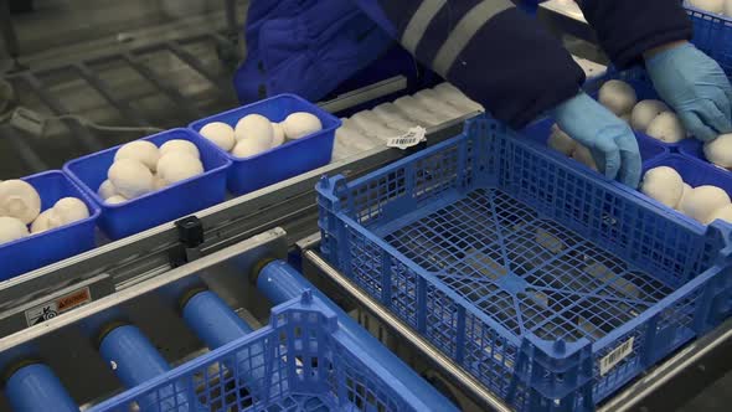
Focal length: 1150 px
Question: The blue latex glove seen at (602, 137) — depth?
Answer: Around 149.8 centimetres.

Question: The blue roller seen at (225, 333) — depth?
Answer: Around 134.1 centimetres.

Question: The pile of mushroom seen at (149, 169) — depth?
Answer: Around 152.8 centimetres.

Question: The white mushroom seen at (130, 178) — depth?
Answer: Around 146.3 centimetres.

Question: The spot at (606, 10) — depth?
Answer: Around 169.1 centimetres.

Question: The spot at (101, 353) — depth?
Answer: Around 134.9 centimetres.

